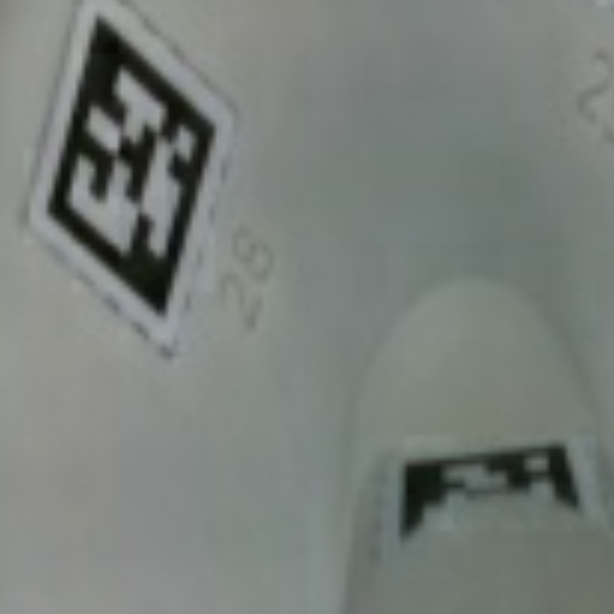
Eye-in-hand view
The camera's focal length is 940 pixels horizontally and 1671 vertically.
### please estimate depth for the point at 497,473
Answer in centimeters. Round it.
11 cm.

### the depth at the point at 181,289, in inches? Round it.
6 in.

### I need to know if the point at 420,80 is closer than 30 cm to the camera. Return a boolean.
True

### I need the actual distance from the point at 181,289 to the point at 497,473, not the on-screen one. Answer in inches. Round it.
3 in.

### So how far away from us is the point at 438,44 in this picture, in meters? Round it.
0.15 m.

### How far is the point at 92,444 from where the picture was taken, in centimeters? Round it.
16 cm.

